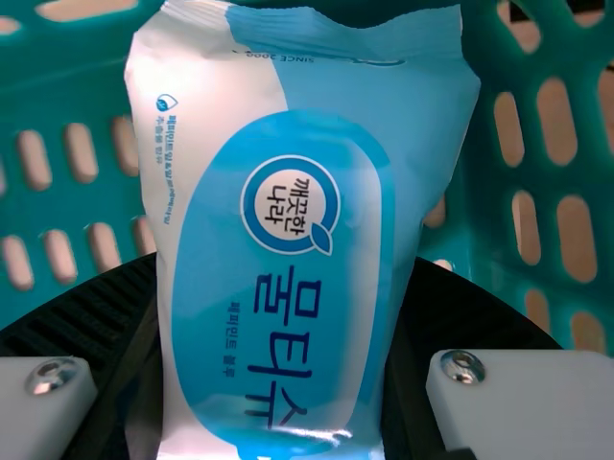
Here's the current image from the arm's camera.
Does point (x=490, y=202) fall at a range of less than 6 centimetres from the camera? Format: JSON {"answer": false}
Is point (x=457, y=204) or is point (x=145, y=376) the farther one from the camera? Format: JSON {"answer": "point (x=457, y=204)"}
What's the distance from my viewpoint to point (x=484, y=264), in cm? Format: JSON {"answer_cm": 14.1}
